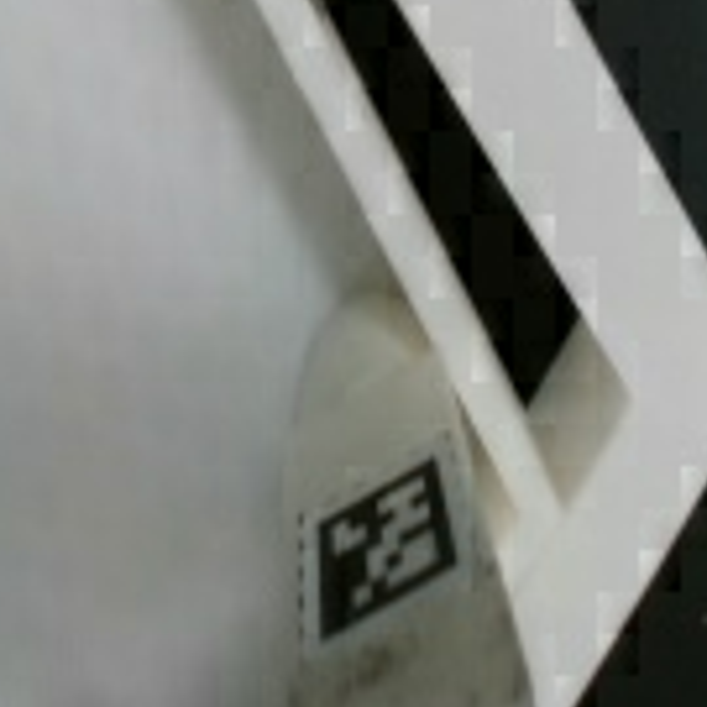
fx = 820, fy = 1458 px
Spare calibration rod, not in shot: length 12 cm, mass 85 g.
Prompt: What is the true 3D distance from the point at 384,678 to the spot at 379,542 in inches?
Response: It comes to 0.7 inches.

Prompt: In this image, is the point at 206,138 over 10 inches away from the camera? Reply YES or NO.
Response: NO

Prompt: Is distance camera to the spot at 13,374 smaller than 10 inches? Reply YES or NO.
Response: YES

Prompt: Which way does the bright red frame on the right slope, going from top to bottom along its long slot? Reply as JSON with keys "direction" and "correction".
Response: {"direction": "down to the right", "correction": "the frame is white, not red"}

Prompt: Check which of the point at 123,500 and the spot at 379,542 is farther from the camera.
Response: Farther: the point at 123,500

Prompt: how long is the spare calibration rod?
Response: The spare calibration rod is 12 cm long.

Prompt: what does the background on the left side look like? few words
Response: plain, blurry pale grey surface

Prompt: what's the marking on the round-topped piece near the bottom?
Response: It's a square black and white fiducial-style tag.

